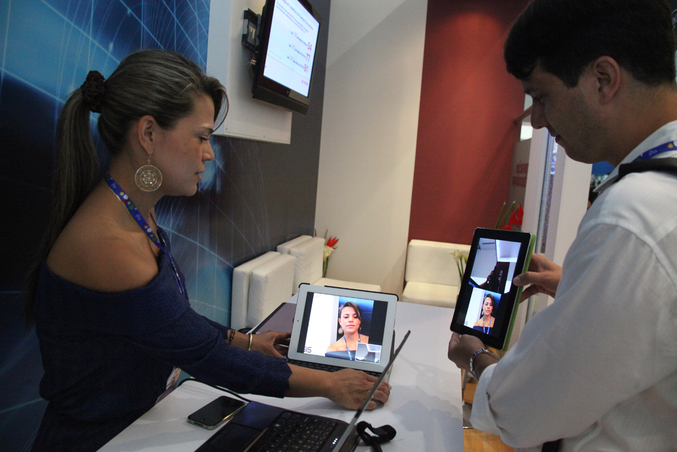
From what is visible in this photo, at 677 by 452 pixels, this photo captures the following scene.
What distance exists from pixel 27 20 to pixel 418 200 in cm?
368

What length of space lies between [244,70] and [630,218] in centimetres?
210

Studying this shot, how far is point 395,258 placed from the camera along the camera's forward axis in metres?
4.57

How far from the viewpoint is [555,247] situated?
8.04ft

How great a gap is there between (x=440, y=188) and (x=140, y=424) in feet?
12.5

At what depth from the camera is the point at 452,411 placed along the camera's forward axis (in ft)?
3.87

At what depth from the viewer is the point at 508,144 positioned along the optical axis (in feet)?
14.0

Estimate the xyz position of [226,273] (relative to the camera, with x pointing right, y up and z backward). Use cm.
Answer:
(-66, -28, -259)

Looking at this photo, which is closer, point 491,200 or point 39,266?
point 39,266

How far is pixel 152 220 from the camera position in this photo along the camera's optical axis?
1333 mm

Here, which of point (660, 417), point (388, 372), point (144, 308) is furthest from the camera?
point (388, 372)

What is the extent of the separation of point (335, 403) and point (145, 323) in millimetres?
508

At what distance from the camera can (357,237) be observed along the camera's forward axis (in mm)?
4586

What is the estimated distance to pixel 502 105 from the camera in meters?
4.23

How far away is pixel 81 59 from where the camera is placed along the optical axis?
55.5 inches

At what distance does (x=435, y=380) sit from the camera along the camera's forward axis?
1336 mm

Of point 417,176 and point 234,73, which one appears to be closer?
point 234,73

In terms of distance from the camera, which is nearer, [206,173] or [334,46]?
[206,173]

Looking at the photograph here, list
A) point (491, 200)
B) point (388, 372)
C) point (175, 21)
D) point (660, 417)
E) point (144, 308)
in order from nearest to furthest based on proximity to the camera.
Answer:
1. point (660, 417)
2. point (144, 308)
3. point (388, 372)
4. point (175, 21)
5. point (491, 200)

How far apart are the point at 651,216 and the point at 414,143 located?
3.88 m

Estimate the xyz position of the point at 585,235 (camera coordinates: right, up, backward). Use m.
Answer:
(0.38, -0.01, -0.68)

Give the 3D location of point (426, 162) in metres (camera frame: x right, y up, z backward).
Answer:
(0.87, 0.63, -4.41)

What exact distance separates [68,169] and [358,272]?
3704mm
